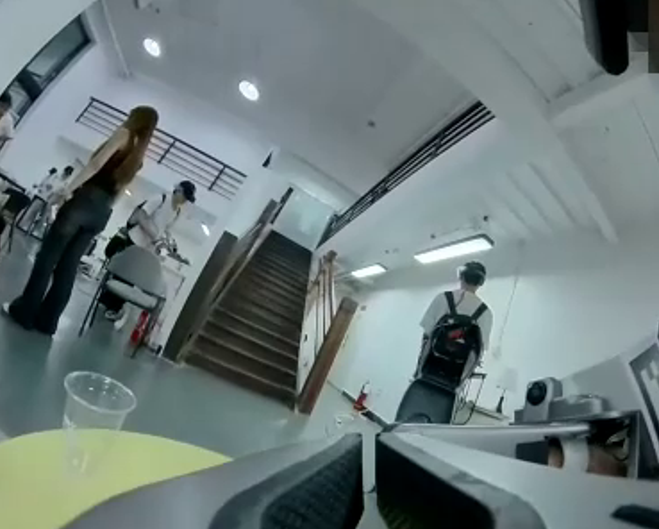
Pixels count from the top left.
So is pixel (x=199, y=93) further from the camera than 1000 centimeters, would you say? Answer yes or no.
no

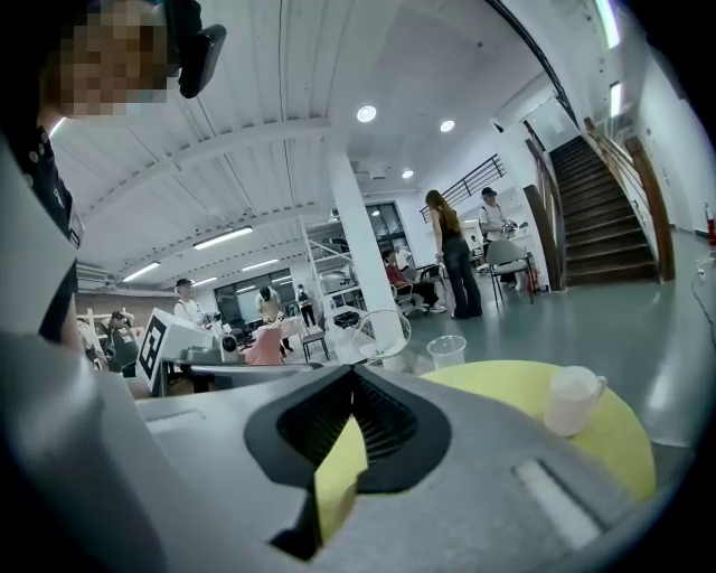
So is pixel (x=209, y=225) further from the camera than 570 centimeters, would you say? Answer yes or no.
no

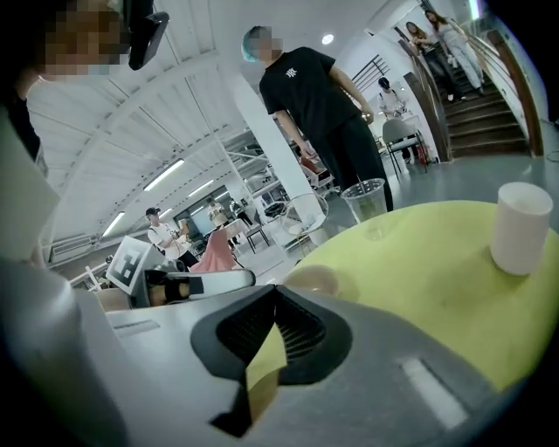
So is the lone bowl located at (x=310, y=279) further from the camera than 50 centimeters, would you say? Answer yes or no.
no

